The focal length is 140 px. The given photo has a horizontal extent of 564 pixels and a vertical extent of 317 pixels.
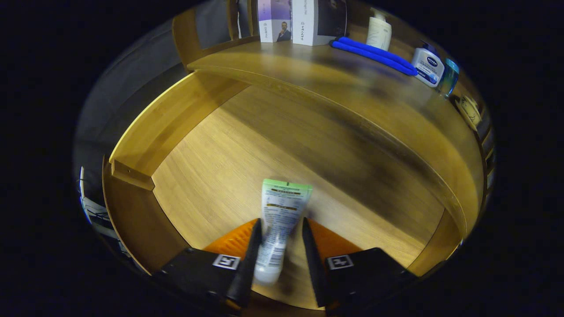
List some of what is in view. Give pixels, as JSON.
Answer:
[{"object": "folded blue cloth", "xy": [374, 55]}, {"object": "white-and-blue bottle", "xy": [428, 66]}, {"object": "teal bottle", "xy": [449, 76]}, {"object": "open wooden drawer", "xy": [164, 121]}, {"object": "pale bottle", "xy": [379, 33]}]

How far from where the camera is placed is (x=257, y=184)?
0.16 meters

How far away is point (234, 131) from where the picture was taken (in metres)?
0.20

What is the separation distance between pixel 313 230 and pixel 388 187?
12.1cm

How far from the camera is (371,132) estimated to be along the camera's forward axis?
65 mm

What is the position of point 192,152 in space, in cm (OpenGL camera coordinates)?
(-14.2, 2.2, -18.8)

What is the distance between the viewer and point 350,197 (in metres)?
0.15

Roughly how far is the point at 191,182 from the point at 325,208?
0.17 meters

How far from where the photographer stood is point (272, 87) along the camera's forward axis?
8.9 centimetres

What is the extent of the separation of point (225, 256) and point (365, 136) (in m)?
0.11

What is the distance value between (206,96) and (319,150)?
0.20 metres

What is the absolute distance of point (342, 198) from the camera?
0.496ft

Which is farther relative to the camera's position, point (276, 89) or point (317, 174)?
point (317, 174)

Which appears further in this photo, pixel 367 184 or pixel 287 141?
pixel 287 141

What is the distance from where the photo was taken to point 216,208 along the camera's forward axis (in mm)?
151

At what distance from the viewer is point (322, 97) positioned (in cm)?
7.3

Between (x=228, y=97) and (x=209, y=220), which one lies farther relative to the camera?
(x=228, y=97)

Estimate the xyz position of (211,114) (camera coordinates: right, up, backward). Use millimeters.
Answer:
(-133, 103, -220)
